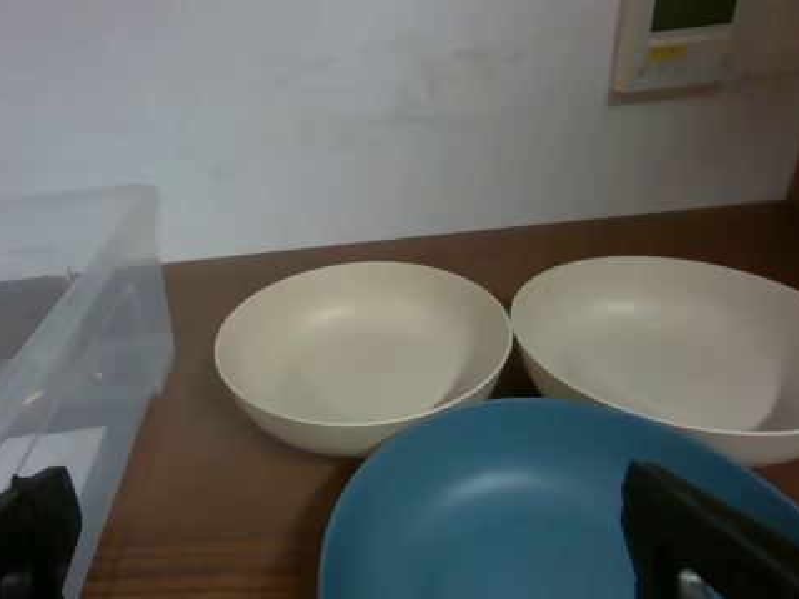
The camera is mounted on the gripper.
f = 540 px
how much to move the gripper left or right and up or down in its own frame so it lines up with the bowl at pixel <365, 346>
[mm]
right 21, then down 146
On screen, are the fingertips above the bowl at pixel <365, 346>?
no
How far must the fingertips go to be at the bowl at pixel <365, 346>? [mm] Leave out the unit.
343
